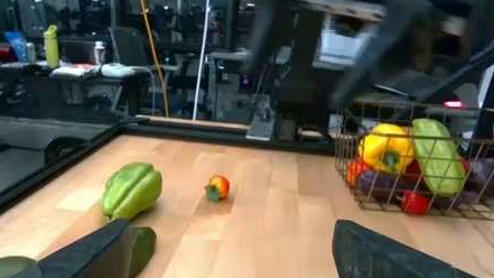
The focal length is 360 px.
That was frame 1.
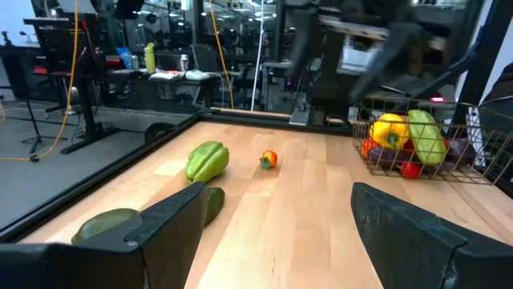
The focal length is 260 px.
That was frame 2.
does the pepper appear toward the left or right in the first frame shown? right
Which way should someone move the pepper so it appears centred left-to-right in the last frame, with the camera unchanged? left
